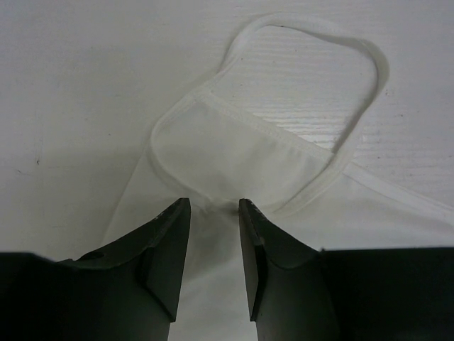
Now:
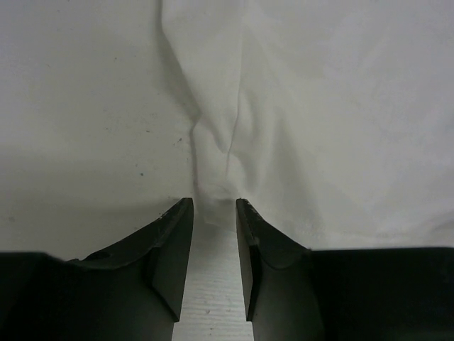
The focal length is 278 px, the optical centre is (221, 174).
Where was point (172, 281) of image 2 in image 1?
on the gripper
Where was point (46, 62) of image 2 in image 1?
out of view
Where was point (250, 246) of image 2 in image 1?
on the gripper
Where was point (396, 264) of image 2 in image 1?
on the gripper
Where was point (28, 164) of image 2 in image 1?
out of view
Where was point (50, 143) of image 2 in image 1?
out of view
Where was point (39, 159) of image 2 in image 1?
out of view
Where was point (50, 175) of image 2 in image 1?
out of view
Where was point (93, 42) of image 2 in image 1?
out of view
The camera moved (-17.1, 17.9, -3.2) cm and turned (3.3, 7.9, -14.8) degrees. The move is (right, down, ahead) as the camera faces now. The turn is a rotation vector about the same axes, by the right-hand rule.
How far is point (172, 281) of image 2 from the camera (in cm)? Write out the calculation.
In image 1: it moves with the camera, so can't triangulate
Estimated depth ≈ 10.1 cm
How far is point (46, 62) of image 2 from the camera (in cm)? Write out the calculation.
In image 1: out of view, so can't triangulate
Estimated depth ≈ 14.0 cm
